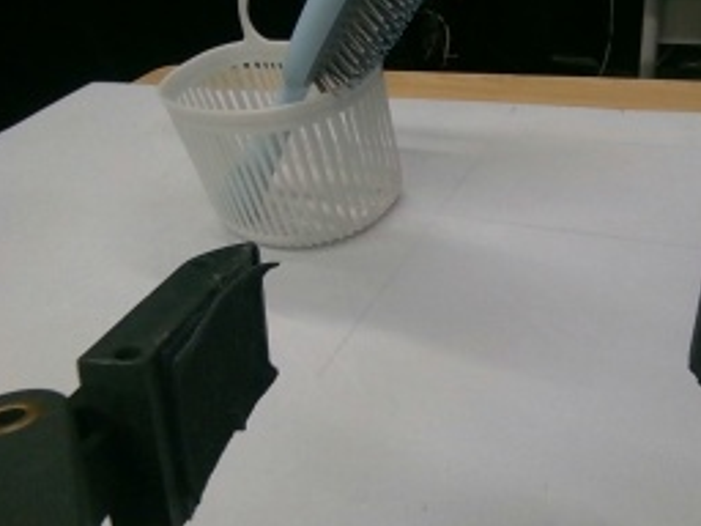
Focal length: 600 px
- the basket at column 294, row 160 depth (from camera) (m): 0.319
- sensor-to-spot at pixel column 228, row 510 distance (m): 0.239
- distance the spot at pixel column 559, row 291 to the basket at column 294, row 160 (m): 0.152
